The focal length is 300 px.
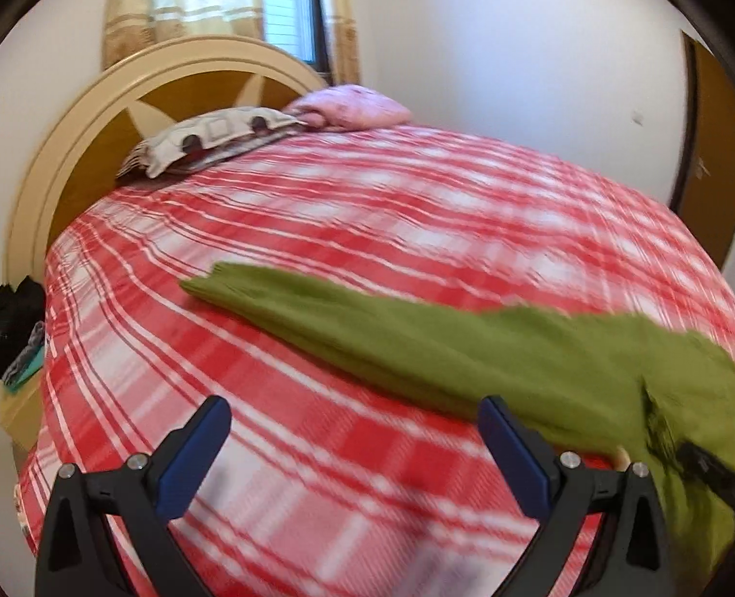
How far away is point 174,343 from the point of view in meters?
0.210

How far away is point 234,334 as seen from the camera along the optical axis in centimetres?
22.1

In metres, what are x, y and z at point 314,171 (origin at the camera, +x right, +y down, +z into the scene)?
(-0.111, -0.273, 0.585)

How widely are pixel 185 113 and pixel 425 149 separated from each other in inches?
36.52

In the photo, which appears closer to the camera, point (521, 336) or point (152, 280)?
point (521, 336)

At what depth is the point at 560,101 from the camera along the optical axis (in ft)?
4.464

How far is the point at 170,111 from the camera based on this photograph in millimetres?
772

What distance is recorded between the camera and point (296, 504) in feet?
0.405

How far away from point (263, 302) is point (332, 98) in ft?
3.912

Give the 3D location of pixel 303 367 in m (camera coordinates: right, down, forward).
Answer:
(-0.045, 0.048, 0.200)

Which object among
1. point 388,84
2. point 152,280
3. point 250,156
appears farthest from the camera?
point 388,84

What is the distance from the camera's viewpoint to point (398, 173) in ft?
1.820

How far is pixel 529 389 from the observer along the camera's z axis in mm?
161

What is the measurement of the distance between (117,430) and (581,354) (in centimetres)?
36.5

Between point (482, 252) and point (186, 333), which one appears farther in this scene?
point (482, 252)

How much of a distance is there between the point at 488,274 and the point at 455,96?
2.069 m

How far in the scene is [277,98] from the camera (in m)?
1.171

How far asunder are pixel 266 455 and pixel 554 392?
184 millimetres

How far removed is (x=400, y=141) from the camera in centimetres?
84.2

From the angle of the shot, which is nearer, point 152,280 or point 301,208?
point 152,280

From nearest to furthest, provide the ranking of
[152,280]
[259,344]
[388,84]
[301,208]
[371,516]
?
[371,516] < [259,344] < [152,280] < [301,208] < [388,84]

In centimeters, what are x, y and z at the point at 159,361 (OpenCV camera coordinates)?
(-16.8, 5.0, 19.3)

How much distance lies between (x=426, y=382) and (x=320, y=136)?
98.8 centimetres
